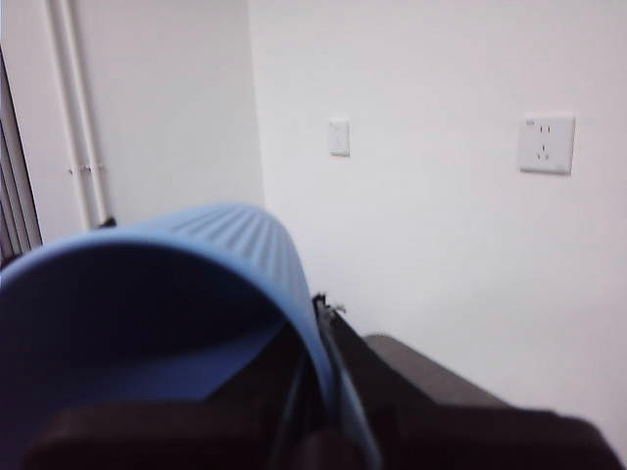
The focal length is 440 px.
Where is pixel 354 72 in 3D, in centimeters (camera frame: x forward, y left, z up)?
(96.6, -7.2, 35.1)

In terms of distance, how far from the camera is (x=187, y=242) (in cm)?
9.3

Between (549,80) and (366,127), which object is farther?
(366,127)

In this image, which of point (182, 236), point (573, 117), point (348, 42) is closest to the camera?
point (182, 236)

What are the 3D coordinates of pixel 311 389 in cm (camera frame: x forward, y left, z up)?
(10.3, 0.2, -3.6)

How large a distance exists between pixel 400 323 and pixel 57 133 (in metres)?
1.000

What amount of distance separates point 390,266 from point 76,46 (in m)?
0.934

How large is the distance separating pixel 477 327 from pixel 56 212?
118.9cm

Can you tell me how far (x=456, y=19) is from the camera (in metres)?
0.756

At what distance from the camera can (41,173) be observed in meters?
1.279

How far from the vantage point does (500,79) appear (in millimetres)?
721

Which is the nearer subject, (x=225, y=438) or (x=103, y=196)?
(x=225, y=438)

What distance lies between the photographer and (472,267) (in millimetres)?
853

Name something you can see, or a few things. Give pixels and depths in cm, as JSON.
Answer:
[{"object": "socket", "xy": [546, 144], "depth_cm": 68.0}]

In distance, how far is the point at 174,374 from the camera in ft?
0.535

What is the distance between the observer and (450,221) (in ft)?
2.846

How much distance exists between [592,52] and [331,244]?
28.32 inches

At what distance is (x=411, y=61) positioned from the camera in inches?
33.31
